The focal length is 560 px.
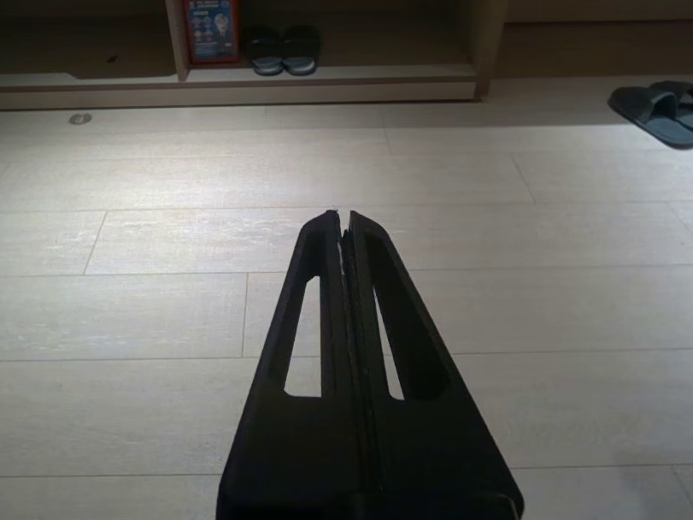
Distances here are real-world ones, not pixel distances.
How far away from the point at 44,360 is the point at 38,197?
471 millimetres

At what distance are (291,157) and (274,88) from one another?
264 mm

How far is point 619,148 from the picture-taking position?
141.6cm

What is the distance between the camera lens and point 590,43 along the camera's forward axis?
1851mm

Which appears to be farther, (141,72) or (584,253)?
(141,72)

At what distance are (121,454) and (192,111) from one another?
3.213 feet

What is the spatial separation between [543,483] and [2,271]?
1001 mm

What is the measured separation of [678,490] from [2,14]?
2.159 m

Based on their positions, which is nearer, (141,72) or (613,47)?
(141,72)

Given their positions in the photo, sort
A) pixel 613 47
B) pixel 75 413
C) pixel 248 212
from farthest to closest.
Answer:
1. pixel 613 47
2. pixel 248 212
3. pixel 75 413

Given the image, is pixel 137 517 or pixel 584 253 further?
pixel 584 253

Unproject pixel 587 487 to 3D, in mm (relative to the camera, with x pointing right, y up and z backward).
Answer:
(324, -308, -786)

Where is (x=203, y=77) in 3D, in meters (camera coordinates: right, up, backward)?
(-0.385, 0.492, -1.457)

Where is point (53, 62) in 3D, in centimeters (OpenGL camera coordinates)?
(-83.2, 56.1, -149.3)

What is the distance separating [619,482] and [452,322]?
1.093 ft

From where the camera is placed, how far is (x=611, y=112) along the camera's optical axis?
154.3cm

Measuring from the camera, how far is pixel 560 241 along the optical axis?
3.802 feet

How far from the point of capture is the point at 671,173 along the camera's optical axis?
1.353m

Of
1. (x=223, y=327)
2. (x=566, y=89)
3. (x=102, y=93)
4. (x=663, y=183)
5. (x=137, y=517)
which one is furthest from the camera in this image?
(x=566, y=89)

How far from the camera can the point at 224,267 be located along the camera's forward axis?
1.059 meters

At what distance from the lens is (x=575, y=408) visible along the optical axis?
0.877 m

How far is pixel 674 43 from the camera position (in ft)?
6.118

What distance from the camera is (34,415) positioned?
0.808 metres
